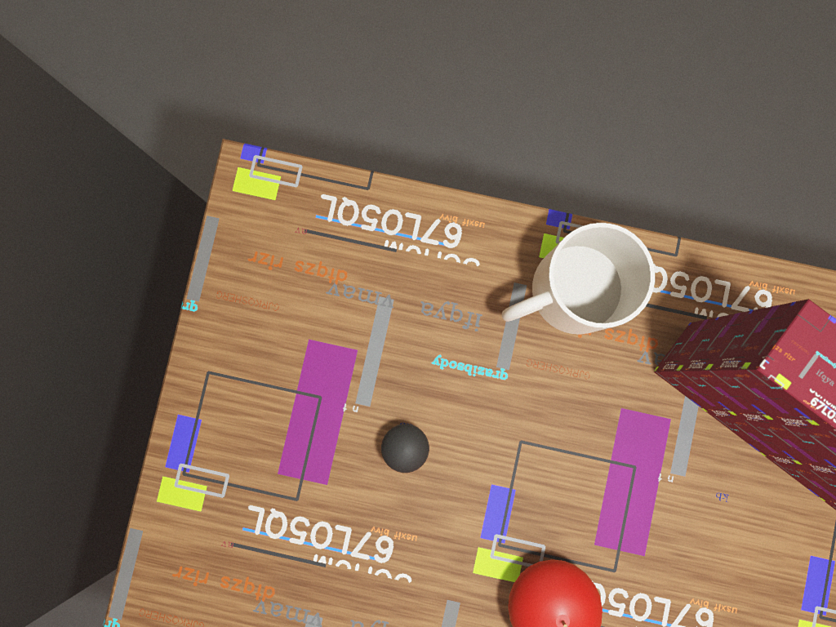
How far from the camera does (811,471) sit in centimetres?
58.6

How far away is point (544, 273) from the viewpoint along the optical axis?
0.604 meters

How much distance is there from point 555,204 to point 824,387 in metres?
0.988

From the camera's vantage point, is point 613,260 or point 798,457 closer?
point 798,457

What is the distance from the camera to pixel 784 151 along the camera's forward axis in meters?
1.418

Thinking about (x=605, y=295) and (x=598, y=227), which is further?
(x=605, y=295)

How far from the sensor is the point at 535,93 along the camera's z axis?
4.687 ft

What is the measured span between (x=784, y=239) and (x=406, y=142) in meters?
0.712

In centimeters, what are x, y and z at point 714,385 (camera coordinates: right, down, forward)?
(21.4, 5.2, 55.8)

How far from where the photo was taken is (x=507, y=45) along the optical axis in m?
1.436

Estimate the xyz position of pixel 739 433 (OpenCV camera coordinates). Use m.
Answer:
(0.267, 0.099, 0.641)

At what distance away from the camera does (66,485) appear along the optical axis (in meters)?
0.841

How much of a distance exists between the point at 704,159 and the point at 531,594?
1.061 meters

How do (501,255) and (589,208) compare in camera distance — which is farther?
(589,208)

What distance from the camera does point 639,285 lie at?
605 mm

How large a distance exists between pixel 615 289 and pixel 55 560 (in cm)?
67.0

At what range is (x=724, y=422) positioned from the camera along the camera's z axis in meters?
0.643
